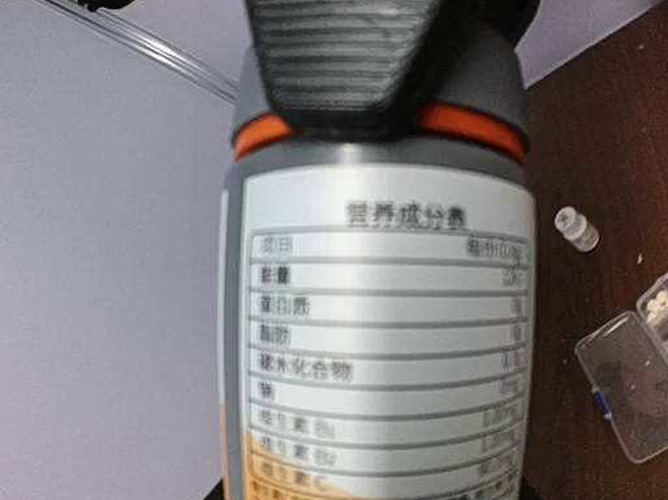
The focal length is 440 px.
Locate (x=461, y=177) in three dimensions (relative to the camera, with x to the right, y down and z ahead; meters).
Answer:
(0.015, -0.009, 0.050)

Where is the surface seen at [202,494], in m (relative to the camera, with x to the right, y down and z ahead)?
(-0.206, 0.368, 0.578)

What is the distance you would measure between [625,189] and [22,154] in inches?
34.34

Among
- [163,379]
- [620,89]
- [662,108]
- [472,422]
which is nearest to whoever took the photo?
[472,422]

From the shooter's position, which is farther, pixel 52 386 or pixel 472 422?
pixel 52 386

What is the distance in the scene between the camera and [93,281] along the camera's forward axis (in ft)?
2.017

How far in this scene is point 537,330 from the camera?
16.77 inches

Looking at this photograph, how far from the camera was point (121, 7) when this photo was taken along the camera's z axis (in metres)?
0.121

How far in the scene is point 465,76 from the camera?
0.052m

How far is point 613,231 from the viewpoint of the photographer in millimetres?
387

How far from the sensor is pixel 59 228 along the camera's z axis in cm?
61.1

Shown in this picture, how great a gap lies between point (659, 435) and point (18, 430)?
2.464 ft

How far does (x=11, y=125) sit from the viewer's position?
1.997ft

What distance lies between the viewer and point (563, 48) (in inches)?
23.57

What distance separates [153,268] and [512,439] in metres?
0.693

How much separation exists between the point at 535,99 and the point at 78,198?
74.3 centimetres
